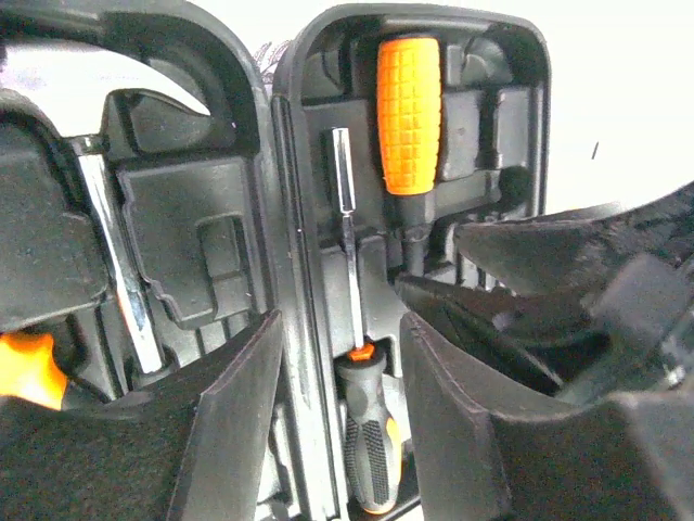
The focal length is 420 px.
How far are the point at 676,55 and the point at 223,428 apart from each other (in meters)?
0.420

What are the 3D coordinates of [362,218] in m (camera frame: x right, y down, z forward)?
(0.006, -0.021, 0.183)

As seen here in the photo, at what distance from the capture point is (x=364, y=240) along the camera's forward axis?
0.183 m

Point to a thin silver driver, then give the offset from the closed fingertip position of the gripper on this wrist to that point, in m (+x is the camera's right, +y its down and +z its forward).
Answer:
(345, 239), offset (0.002, -0.030, 0.027)

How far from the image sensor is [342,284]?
0.591ft

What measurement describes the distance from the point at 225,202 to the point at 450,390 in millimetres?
102

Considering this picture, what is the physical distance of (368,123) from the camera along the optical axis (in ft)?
0.583

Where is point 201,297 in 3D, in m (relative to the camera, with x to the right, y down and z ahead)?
(-0.054, 0.011, 0.153)

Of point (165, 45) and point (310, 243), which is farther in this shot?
point (310, 243)

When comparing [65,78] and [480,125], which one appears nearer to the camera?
[65,78]

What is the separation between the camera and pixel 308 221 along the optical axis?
0.526ft

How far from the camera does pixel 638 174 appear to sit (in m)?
0.344

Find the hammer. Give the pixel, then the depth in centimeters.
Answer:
(117,255), 13.4 centimeters

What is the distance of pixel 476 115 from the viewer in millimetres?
197

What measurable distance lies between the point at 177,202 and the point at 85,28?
0.052m

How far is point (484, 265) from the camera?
201 mm

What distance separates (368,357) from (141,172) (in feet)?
0.404

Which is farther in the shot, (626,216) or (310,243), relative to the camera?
(310,243)

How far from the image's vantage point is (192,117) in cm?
13.8
